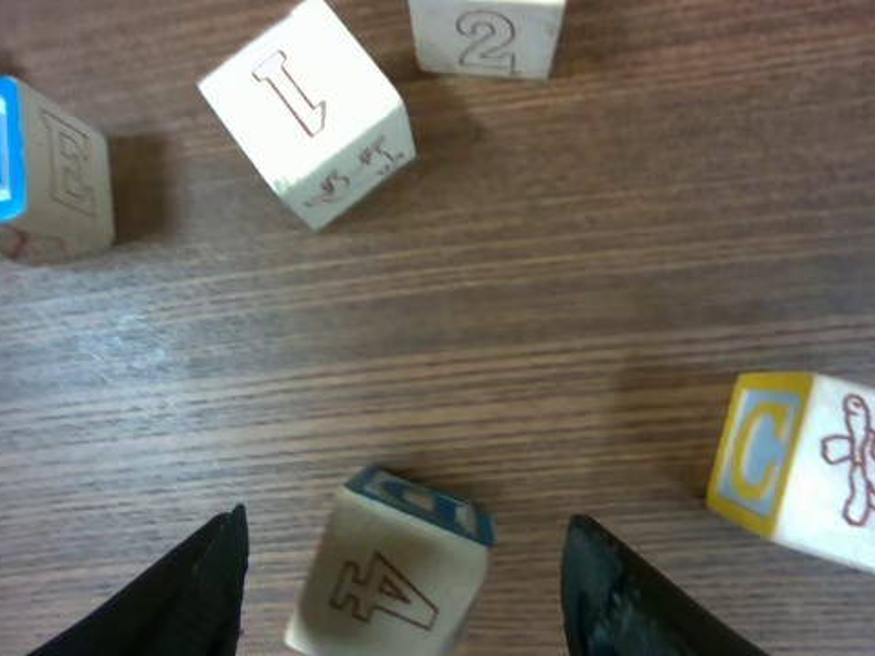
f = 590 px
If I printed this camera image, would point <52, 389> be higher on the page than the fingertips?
yes
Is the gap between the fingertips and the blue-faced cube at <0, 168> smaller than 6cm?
no
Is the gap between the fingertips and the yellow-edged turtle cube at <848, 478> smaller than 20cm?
yes
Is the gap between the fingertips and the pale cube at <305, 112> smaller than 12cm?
yes
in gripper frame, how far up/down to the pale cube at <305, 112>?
6.1cm up
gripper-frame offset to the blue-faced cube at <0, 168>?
8.3cm to the left; 5.1cm up; 5.1cm forward
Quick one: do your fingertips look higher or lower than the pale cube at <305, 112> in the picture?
lower
